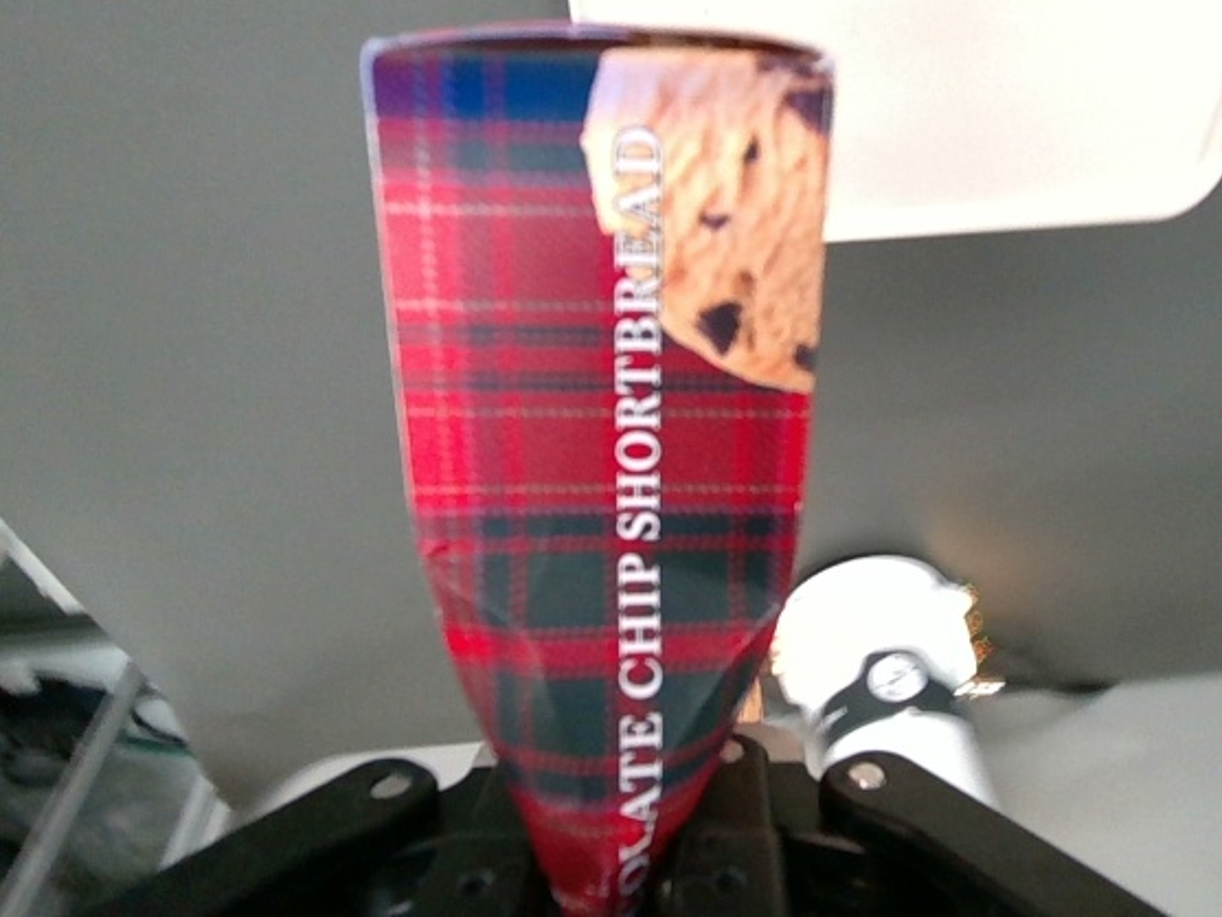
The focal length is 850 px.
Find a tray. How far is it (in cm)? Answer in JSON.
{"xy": [988, 42], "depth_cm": 45.9}
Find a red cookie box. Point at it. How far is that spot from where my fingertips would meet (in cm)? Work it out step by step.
Where the fingertips would meet: at (645, 674), depth ≈ 16.3 cm
Red cookie box: at (604, 435), depth ≈ 7.6 cm
Ahead = object depth - fingertip depth = 7.6 - 16.3 = -8.7 cm
Right of the fingertips ≈ 0.3 cm
Down from the fingertips ≈ -4.9 cm
Distance = sqrt(ahead^2 + right^2 + down^2) = sqrt((-8.7)^2 + 0.3^2 + (-4.9)^2) = 10.0 cm
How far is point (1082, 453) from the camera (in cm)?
65.9
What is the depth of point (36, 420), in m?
0.580
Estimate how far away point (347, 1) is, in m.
0.434
